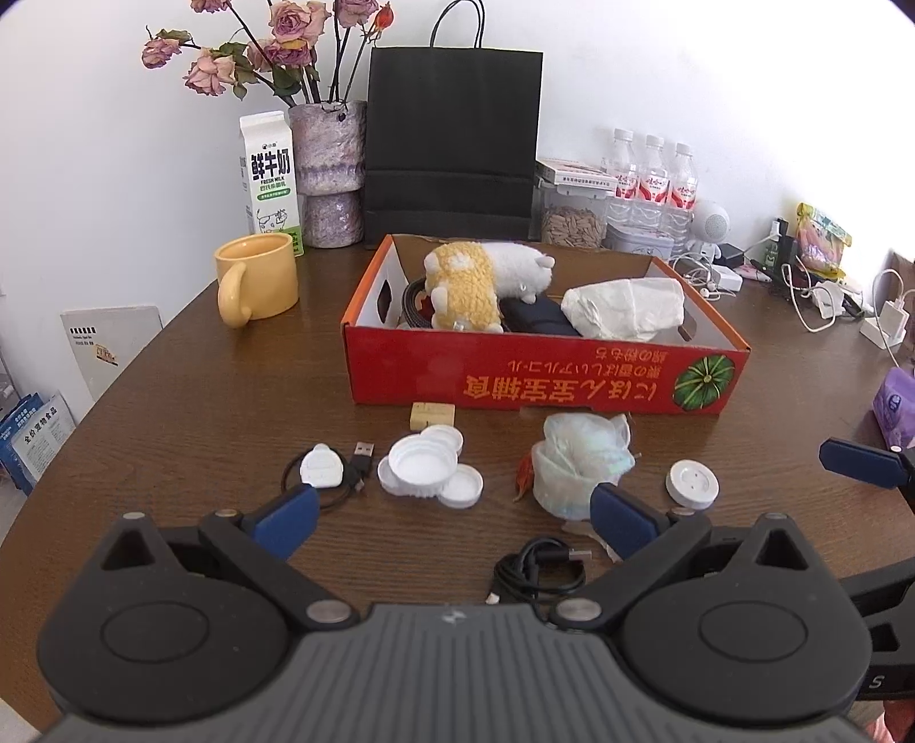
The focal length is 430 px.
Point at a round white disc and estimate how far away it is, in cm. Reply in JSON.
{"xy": [692, 483], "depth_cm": 25.9}
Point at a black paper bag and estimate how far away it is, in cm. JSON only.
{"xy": [452, 143], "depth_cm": 55.2}
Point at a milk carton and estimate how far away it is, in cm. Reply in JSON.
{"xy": [270, 178], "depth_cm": 52.4}
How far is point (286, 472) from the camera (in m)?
0.268
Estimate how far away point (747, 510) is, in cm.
24.7
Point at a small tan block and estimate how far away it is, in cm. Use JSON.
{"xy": [433, 415], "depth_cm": 30.6}
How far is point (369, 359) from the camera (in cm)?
30.1
